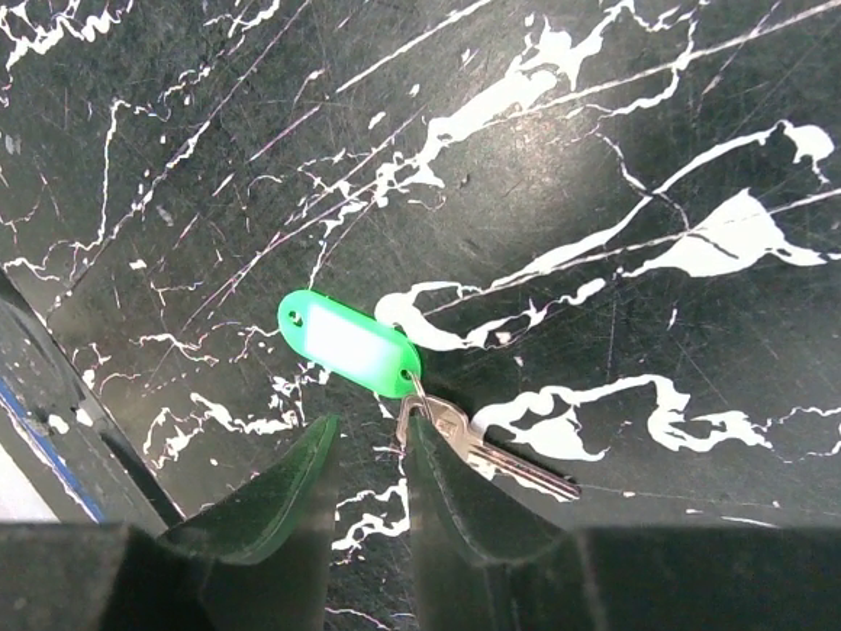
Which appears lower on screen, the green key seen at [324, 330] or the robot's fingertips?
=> the robot's fingertips
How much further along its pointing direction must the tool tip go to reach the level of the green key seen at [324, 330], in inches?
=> 1.3
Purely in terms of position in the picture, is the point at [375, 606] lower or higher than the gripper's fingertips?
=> lower
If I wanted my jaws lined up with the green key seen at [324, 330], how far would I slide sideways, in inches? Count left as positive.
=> 0.6
